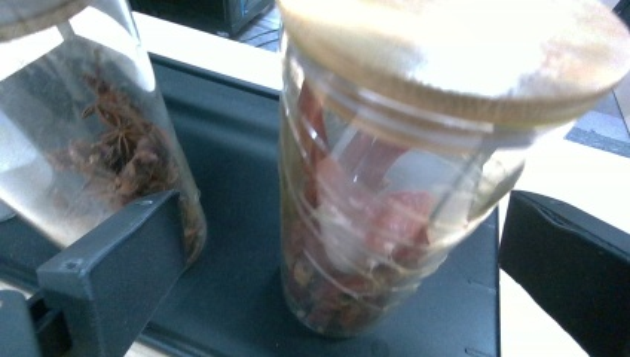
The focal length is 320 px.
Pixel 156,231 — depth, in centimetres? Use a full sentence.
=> The distance from the camera to pixel 156,231 comes out to 7.4 centimetres.
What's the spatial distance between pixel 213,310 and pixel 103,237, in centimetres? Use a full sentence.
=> Between pixel 213,310 and pixel 103,237, the distance is 12.4 centimetres.
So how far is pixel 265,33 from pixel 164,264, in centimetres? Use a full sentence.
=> Between pixel 265,33 and pixel 164,264, the distance is 150.0 centimetres.
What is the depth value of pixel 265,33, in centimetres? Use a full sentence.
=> The scene depth at pixel 265,33 is 141.4 centimetres.
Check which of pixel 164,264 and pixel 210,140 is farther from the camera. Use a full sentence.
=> As for pixel 164,264 and pixel 210,140, the farther away is pixel 210,140.
